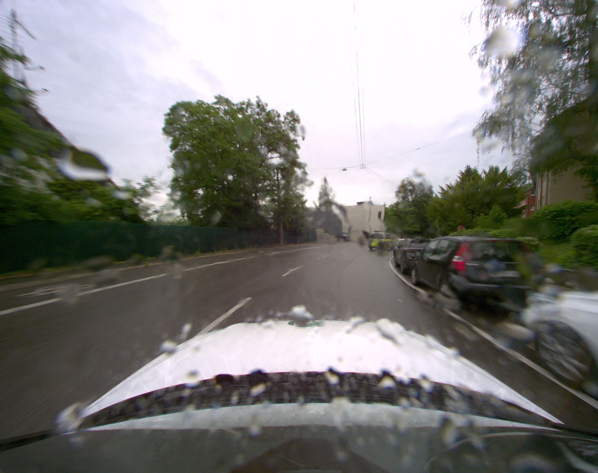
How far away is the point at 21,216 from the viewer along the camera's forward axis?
23.1ft

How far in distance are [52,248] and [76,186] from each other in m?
4.23

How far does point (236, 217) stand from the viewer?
64.9 feet

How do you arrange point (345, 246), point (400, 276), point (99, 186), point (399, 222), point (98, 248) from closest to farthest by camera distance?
1. point (400, 276)
2. point (98, 248)
3. point (99, 186)
4. point (345, 246)
5. point (399, 222)

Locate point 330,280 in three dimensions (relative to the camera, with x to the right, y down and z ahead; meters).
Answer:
(0.94, 1.56, 7.73)

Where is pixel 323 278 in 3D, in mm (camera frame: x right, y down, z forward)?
(726, 1522, 8000)

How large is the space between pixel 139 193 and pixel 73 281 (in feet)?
19.3

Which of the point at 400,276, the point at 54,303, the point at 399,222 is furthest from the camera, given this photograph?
the point at 399,222

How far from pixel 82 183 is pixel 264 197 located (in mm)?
12504

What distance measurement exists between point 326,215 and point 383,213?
16649mm

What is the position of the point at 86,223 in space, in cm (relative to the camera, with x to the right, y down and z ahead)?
(-865, -47, 893)

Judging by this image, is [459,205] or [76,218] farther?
[459,205]

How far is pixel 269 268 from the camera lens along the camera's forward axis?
32.5 ft

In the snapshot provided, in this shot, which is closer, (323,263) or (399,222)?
(323,263)

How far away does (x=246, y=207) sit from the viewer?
2010 cm

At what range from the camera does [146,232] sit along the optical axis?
455 inches

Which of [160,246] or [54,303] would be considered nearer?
[54,303]

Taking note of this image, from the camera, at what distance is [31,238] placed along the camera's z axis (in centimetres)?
739

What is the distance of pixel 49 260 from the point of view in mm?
7850

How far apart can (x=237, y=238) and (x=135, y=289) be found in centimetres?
1327

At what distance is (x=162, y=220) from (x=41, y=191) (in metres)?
5.22

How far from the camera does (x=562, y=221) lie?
9461mm

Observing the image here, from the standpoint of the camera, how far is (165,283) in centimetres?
680
